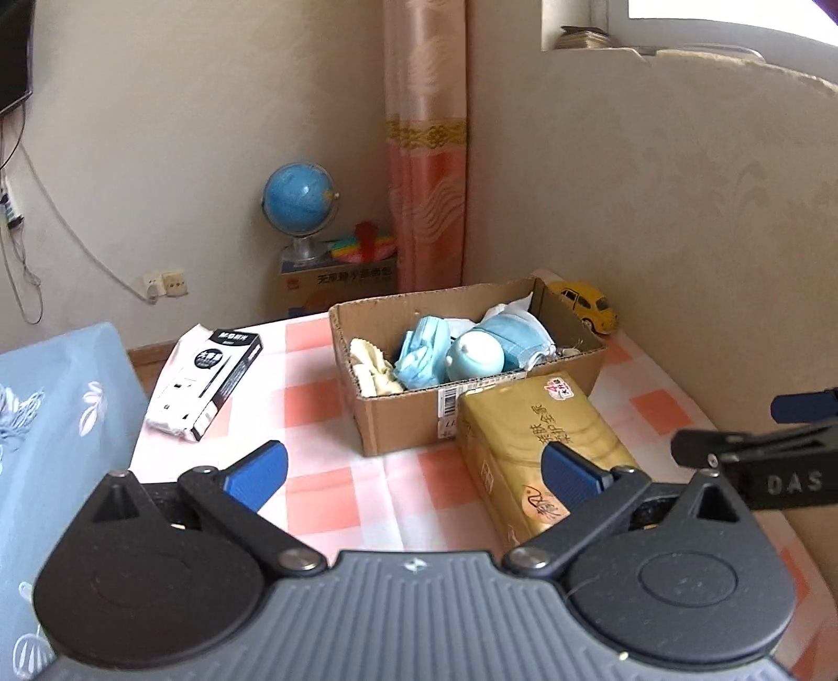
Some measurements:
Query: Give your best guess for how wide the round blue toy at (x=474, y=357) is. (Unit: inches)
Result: About 1.8 in.
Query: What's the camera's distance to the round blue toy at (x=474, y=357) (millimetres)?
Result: About 294 mm.
